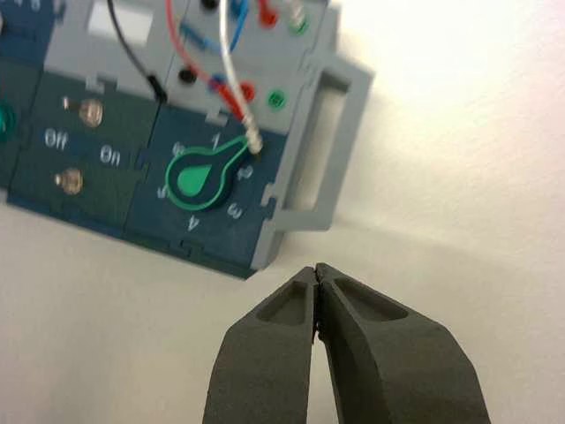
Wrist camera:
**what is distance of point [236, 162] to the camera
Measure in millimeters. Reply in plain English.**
Point [236, 162] sits 256 mm from the camera.

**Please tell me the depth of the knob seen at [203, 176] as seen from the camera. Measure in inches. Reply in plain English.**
The knob seen at [203, 176] is at a depth of 10.0 in.

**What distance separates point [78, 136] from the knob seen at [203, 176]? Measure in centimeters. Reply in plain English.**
The distance separating point [78, 136] and the knob seen at [203, 176] is roughly 11.2 cm.

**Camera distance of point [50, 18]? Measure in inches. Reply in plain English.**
From the viewpoint of this photo, point [50, 18] is 11.4 in away.

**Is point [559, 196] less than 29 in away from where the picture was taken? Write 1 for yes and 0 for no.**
1

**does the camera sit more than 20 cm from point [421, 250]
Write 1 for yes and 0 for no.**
1

